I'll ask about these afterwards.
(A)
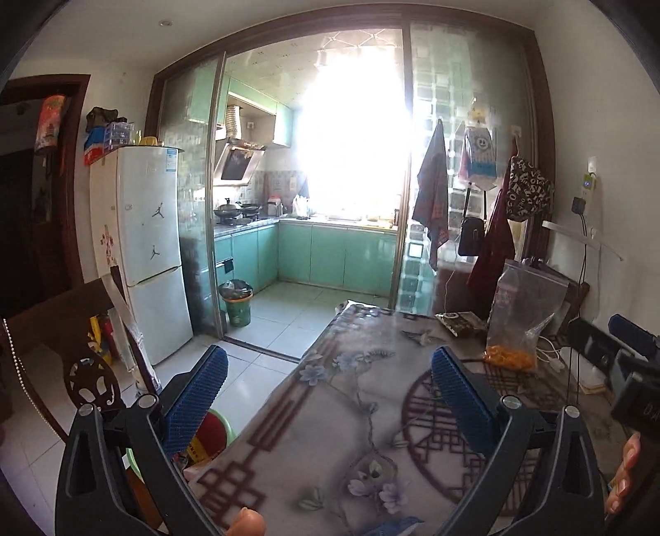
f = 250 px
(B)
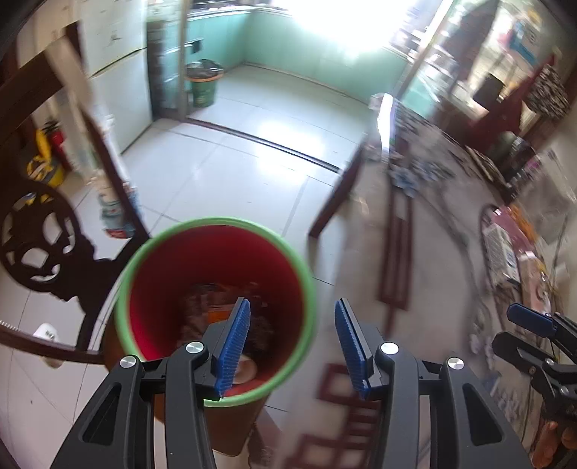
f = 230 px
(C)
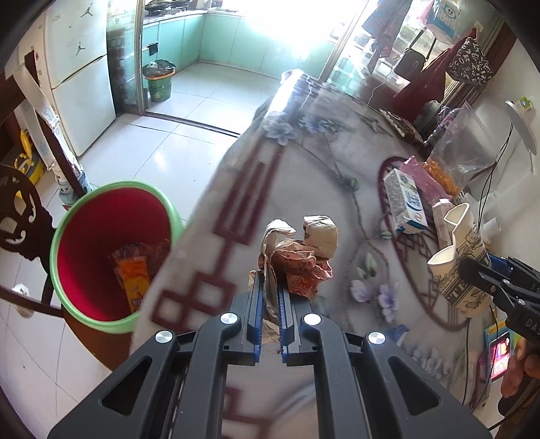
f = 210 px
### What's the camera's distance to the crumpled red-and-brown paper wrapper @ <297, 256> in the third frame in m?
0.11 metres.

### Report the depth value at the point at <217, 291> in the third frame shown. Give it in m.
0.19 metres.

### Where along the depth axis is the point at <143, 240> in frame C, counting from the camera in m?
0.39 metres.

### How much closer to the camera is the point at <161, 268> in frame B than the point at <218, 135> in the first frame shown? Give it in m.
1.80 metres.

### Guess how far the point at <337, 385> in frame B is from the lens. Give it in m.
0.17 metres.

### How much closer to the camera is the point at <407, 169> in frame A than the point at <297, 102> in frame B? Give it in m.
0.71 metres.

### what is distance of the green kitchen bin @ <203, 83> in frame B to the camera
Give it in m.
1.35 metres.

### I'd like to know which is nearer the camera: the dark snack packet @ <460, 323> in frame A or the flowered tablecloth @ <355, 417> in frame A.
The flowered tablecloth.

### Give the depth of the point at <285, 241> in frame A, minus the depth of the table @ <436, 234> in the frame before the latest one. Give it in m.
2.71 metres.

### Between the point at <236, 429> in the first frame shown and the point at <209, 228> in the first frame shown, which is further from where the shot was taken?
The point at <209, 228> in the first frame shown.

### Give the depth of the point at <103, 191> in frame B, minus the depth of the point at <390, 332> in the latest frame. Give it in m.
0.15 metres.

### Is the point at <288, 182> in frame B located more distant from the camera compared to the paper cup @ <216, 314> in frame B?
Yes.

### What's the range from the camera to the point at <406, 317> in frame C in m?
0.22 metres.

